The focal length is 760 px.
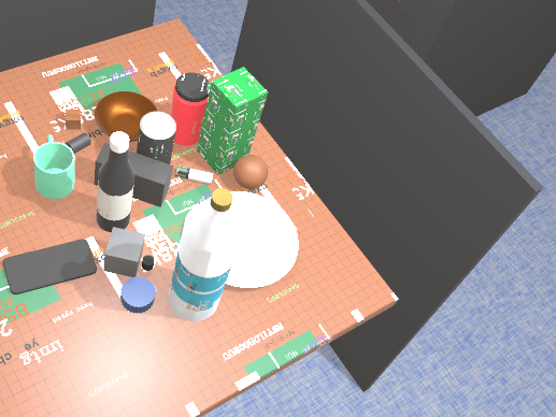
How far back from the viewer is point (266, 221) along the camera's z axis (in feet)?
4.710

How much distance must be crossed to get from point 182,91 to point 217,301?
1.284 ft

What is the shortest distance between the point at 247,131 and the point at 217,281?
0.344 metres

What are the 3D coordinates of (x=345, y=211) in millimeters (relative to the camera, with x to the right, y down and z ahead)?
(160, 6, 1824)

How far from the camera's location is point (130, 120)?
1.502 metres

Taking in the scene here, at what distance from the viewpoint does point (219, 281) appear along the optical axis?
1199 mm

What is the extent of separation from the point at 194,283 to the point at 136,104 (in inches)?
18.96

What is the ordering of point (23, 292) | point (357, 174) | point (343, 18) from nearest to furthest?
1. point (23, 292)
2. point (343, 18)
3. point (357, 174)

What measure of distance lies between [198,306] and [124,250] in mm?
159

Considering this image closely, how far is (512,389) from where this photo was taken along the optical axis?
219.9cm

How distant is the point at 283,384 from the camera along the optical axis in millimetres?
2052

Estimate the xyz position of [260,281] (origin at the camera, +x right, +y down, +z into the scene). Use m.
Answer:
(-0.031, 0.128, 1.352)

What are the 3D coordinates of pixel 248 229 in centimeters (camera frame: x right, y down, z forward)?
(-5.4, 3.9, 142.1)

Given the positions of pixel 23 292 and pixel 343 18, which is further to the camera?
pixel 343 18

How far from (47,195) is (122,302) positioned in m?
0.249

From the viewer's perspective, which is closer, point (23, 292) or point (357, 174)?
point (23, 292)

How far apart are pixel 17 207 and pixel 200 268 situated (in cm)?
40.6

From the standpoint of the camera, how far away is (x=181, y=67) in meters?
1.618

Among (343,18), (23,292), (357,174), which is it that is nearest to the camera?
(23,292)

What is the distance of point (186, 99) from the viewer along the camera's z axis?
4.564 feet

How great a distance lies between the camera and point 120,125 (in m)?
1.491

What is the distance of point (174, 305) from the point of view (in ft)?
4.206
